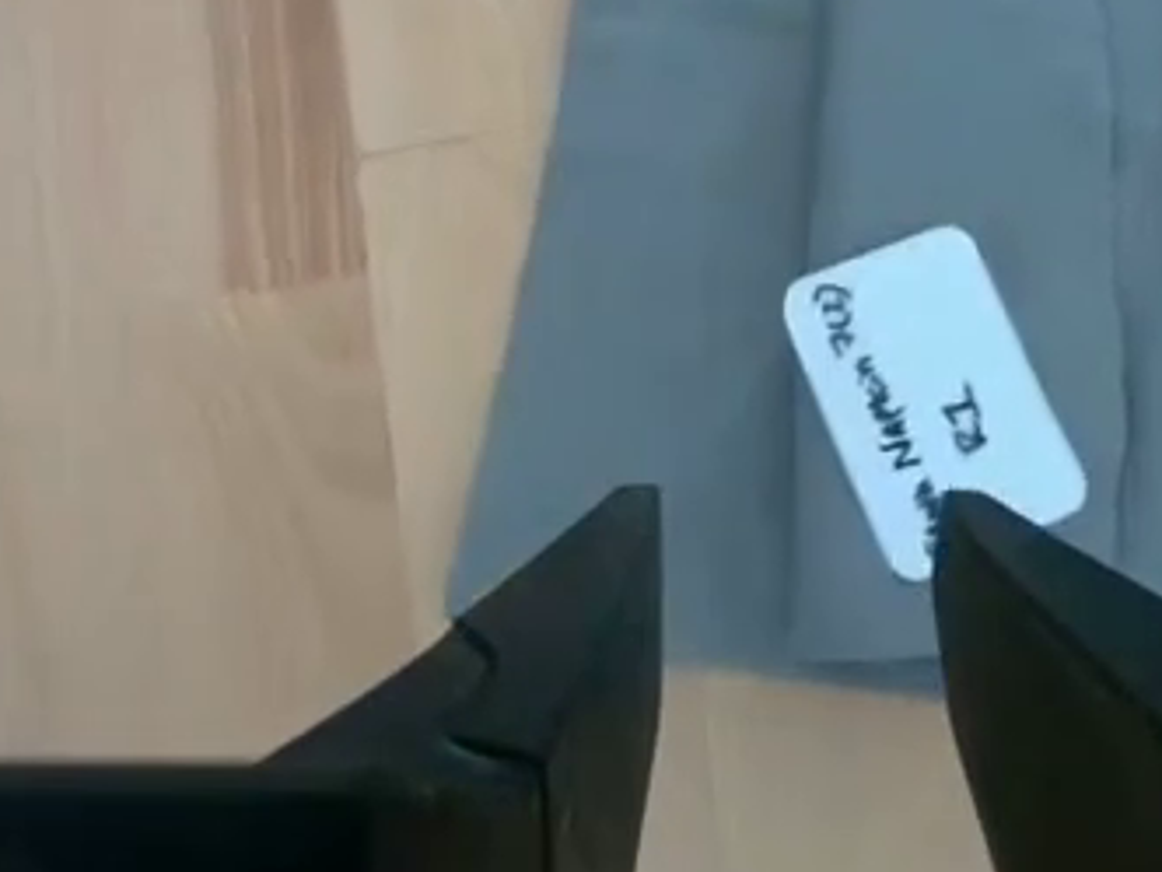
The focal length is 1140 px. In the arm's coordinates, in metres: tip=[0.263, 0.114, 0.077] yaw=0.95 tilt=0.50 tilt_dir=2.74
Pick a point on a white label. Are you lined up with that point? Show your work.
White label: at (936, 400)
Where the gripper would land: (822, 509)
Error right in the picture ≈ 0.019 m
Error up in the picture ≈ 0.018 m
Picture right, in the arm's axes = (cos(yaw), sin(yaw)) = (cos(0.95), sin(0.95)) = (0.582, 0.813)
Picture up, in the arm's axes = (-sin(yaw), cos(yaw)) = (-0.813, 0.582)
Move = error right × picture right + error up × picture up = 0.019 × (0.582, 0.813) + 0.018 × (-0.813, 0.582) = (-0.004, 0.026) m
Target = tip + move = (0.263, 0.114) + (-0.004, 0.026) = (0.259, 0.140) m
Length of the move = √((-0.004)² + 0.026²) = 0.026 m
Lined up (within 0.02 m)? 0.026 ≥ 0.02, so no
